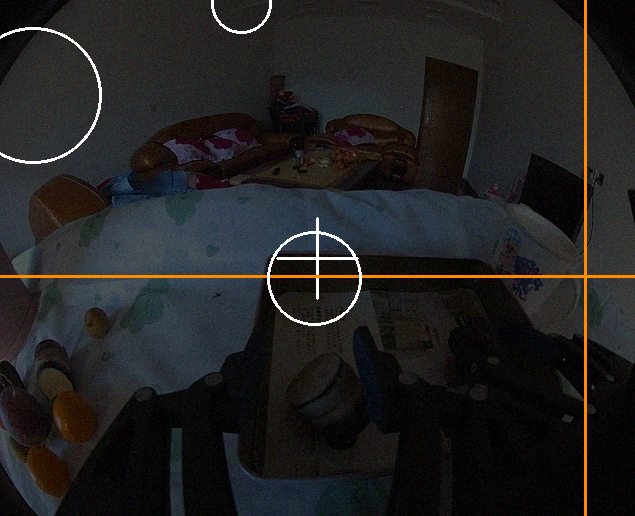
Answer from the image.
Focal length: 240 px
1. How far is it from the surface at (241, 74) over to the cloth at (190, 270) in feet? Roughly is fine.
Approx. 13 feet.
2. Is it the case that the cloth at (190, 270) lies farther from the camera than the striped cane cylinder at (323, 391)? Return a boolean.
True
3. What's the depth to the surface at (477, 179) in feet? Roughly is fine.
Approx. 9 feet.
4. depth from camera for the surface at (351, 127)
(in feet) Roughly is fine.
Approx. 10 feet.
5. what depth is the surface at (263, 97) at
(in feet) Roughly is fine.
Approx. 11 feet.
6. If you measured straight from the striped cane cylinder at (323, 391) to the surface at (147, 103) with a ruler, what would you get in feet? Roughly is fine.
Approx. 10 feet.
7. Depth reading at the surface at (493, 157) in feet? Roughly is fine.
Approx. 8 feet.
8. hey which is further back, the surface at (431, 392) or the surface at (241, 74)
The surface at (241, 74).
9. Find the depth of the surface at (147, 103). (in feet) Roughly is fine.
Approx. 5 feet.
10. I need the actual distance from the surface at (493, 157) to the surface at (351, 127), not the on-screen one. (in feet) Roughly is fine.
Approx. 7 feet.
